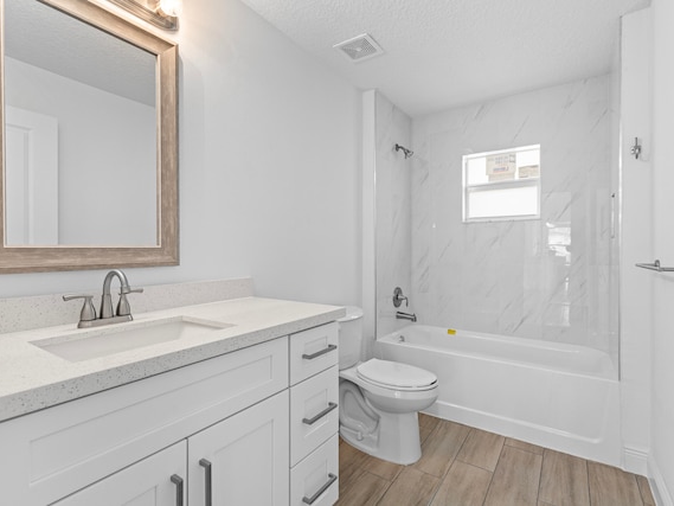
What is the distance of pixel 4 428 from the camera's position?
0.61m

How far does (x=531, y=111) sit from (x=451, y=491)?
8.93ft

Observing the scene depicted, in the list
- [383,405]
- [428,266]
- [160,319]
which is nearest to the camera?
[160,319]

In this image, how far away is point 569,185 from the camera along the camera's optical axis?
109 inches

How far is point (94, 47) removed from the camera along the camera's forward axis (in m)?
1.31

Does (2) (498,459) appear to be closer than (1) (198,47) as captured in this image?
No

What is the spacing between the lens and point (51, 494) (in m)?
0.66

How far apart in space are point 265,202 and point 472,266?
6.53ft

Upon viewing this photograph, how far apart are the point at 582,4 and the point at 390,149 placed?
1503 millimetres

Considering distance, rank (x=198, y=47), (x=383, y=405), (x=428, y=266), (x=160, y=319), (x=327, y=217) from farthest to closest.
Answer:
(x=428, y=266) > (x=327, y=217) > (x=383, y=405) > (x=198, y=47) > (x=160, y=319)

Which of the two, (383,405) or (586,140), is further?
(586,140)

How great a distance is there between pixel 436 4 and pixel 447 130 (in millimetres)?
1532

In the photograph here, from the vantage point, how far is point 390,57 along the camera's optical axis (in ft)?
7.74

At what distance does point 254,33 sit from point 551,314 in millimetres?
2803

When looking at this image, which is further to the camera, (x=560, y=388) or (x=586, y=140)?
(x=586, y=140)

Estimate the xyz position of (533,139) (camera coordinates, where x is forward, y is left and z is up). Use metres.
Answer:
(2.90, -1.55, 0.90)

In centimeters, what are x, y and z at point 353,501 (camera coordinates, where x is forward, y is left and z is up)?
(165, -7, -113)

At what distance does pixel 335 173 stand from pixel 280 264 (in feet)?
2.84

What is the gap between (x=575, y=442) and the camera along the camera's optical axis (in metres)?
2.06

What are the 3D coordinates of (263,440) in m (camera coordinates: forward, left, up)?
(1.11, 0.23, -0.57)

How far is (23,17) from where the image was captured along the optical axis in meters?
1.14

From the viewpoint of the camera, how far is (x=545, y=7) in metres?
1.87

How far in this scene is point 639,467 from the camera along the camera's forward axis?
74.2 inches
